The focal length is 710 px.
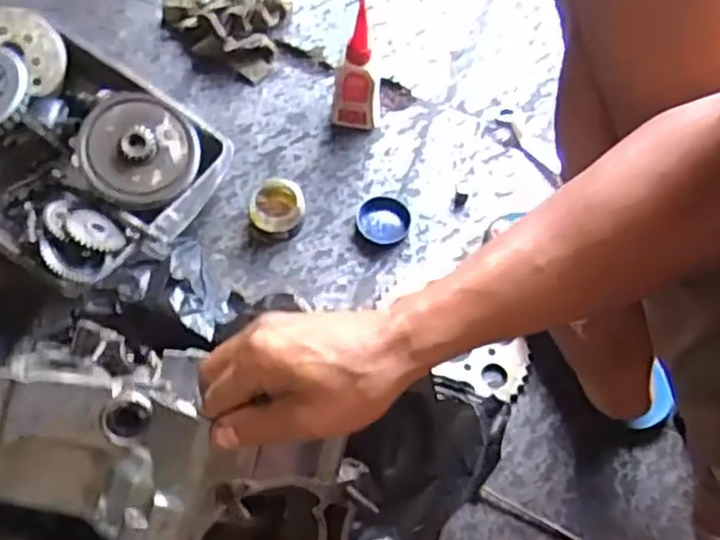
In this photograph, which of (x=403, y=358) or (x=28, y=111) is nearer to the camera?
(x=403, y=358)

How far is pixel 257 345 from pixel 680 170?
0.823 ft

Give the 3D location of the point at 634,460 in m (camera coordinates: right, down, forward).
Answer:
(0.268, 0.186, 0.695)

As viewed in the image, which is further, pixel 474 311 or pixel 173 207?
pixel 173 207

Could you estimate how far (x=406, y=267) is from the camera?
0.77 metres

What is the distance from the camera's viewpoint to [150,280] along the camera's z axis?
57.8 cm

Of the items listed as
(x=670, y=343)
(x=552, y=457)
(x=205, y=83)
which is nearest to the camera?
(x=670, y=343)

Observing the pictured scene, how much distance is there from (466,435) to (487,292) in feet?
0.60

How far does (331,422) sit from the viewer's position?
384 millimetres

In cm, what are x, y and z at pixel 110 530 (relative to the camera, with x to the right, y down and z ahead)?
(-14.7, 15.3, 41.4)

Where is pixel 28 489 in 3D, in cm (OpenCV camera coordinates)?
(-19.8, 13.1, 41.9)

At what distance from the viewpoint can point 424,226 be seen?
0.80 m

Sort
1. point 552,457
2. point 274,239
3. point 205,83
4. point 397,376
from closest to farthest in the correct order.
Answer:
point 397,376 → point 552,457 → point 274,239 → point 205,83

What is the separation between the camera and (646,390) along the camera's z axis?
2.129 feet

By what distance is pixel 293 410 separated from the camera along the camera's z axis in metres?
0.38

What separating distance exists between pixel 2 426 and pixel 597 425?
547mm

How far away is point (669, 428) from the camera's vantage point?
704 mm

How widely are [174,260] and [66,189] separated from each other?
266 millimetres

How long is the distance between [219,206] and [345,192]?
0.477ft

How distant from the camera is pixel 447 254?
0.79 metres

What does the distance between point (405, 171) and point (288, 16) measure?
0.27 m

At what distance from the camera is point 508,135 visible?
86.3 centimetres
